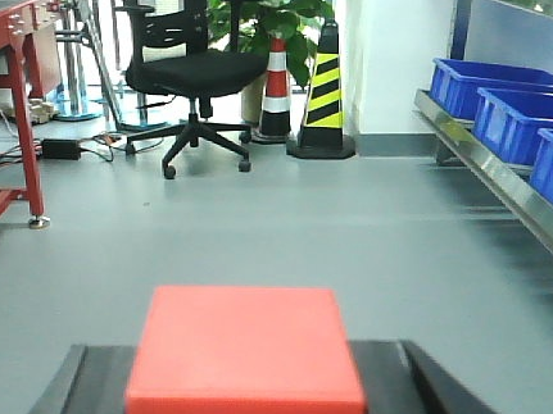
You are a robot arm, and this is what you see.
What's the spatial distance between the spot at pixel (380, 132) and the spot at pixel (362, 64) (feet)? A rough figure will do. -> 1 foot
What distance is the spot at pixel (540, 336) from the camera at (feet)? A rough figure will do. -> 6 feet
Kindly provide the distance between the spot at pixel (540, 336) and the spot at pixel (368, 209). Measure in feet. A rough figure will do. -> 3 feet
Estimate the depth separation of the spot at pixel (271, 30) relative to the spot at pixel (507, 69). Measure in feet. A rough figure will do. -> 2 feet
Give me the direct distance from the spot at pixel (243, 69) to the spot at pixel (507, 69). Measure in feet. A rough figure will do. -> 4 feet
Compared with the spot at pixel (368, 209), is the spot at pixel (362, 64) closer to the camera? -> no
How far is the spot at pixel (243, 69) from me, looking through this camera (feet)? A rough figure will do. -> 9 feet
